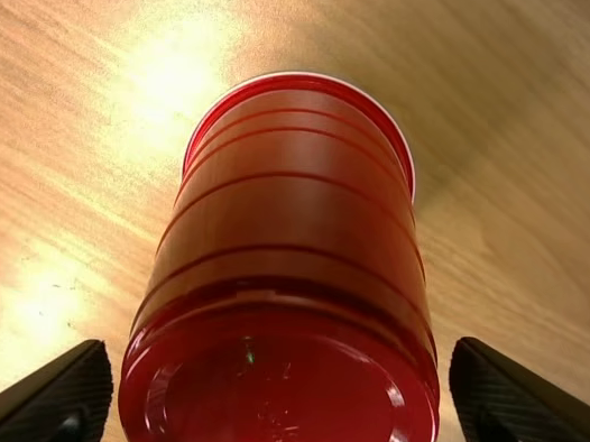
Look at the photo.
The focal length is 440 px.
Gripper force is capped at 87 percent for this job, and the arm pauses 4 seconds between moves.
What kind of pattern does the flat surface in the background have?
Wood grain
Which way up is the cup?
The cup is upside down, with its rim on the table.
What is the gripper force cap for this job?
The gripper force is capped at 87 percent.
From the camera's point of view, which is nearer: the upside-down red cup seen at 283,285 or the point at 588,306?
The upside-down red cup seen at 283,285.
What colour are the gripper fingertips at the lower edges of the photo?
Black
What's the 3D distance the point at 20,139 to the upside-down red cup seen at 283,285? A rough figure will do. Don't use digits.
Sixteen centimetres.
